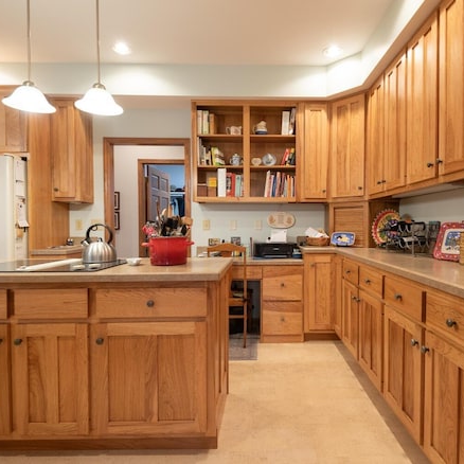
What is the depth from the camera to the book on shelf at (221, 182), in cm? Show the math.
Edges: (221, 168), (221, 197)
Physical span parallel to the image plane ~ 31.5 cm
Span in pixels = 197 - 168 = 29 px
Focal length ~ 320 px
Depth = focal length * physical span / span in pixels = 320 * 31.5 / 29 = 347.6 cm
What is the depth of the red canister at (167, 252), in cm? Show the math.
Edges: (143, 245), (192, 245)
Physical span parallel to the image plane ~ 27.2 cm
Span in pixels = 192 - 143 = 49 px
Depth = focal length * physical span / span in pixels = 320 * 27.2 / 49 = 177.6 cm
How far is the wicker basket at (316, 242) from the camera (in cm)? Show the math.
Edges: (306, 241), (329, 241)
Physical span parallel to the image plane ~ 24.6 cm
Span in pixels = 329 - 306 = 23 px
Depth = focal length * physical span / span in pixels = 320 * 24.6 / 23 = 342.3 cm
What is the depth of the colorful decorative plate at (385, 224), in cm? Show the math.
Edges: (395, 210), (375, 244)
Physical span parallel to the image plane ~ 38.9 cm
Span in pixels = sqrt((395 - 375)**2 + (244 - 210)**2) = 39 px
Depth = focal length * physical span / span in pixels = 320 * 38.9 / 39 = 319.2 cm
